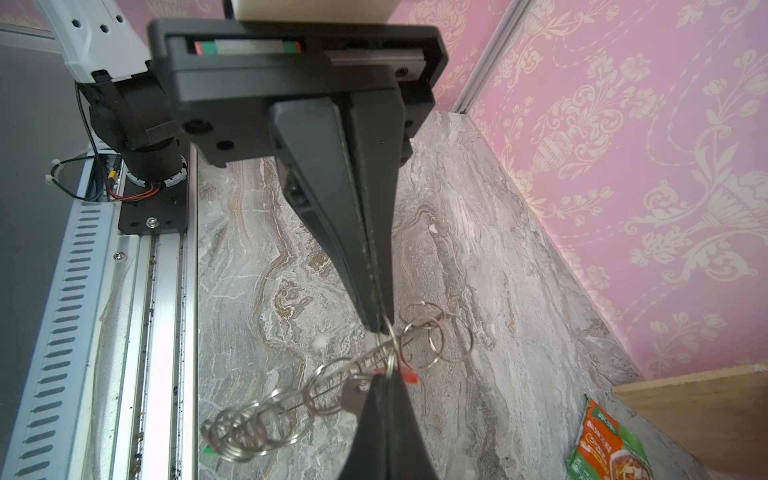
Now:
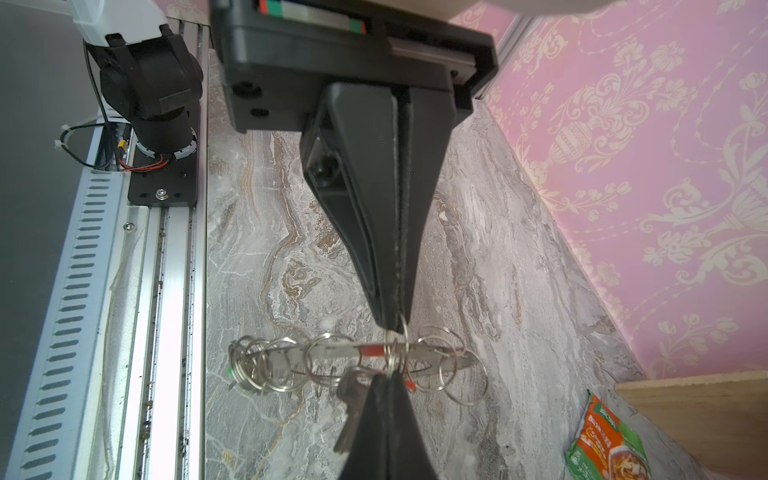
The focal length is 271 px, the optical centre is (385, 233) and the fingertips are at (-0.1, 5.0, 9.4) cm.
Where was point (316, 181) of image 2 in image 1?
[293, 199]
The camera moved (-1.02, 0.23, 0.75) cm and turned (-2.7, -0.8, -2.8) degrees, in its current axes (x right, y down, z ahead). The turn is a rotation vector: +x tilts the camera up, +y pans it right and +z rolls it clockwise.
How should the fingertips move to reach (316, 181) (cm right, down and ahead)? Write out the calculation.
In image 1: (293, 199)
Lens distortion: small
Without the rotation = (293, 199) rotated by (2.7, 0.8, 2.8) degrees = (299, 182)
Disparity in x = 299 - 316 = -17 px
Pixels from centre = 299 - 385 = -86 px
Depth = (focal length * move right - pixels from centre * move ahead) / disparity = (271 * (-1.02) - (-86) * 0.75) / (-17) = (-276.42 - (-64.5)) / (-17) = -211.92 / (-17) = 12.5 cm
Right of the camera ≈ -3.2 cm
Down from the camera ≈ -2.2 cm
Offset = (right, down, depth) - fingertips = (-3.2, -2.2, 12.5) - (-0.1, 5.0, 9.4) = (-3.1, -7.2, 3.1) cm
Is that point where the fingertips would close? no
